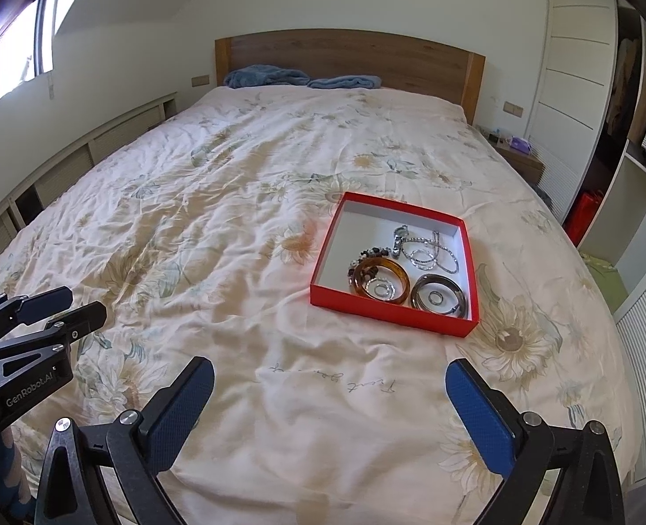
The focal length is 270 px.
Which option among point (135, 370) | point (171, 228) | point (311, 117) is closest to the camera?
point (135, 370)

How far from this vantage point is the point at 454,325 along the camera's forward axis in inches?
11.14

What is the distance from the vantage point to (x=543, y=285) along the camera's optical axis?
0.337m

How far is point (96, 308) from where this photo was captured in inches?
5.46

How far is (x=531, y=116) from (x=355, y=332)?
2215mm

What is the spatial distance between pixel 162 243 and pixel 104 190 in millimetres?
434

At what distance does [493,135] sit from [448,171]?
1.313 meters

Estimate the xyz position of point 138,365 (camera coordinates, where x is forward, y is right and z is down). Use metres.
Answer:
(0.242, -0.211, 0.112)

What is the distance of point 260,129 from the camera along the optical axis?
33.67 inches

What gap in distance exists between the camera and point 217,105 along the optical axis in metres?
1.240

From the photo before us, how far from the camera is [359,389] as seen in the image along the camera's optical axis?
0.807 ft

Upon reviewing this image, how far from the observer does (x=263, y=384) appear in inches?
9.89

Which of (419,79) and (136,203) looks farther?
(419,79)

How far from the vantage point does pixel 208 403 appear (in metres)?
0.223

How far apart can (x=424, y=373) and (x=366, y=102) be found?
4.222 feet

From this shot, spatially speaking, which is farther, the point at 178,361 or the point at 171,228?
the point at 171,228

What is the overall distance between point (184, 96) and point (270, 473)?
2498 millimetres

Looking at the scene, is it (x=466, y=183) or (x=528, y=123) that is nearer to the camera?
(x=466, y=183)

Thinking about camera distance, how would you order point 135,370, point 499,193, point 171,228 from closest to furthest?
point 135,370 < point 171,228 < point 499,193

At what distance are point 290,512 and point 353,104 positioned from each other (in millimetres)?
1366

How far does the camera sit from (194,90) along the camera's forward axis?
1721 mm

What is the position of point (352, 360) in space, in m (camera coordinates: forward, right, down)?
(0.274, 0.031, 0.103)

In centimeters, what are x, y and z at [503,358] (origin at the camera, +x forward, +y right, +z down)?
(26.7, 22.1, 11.4)
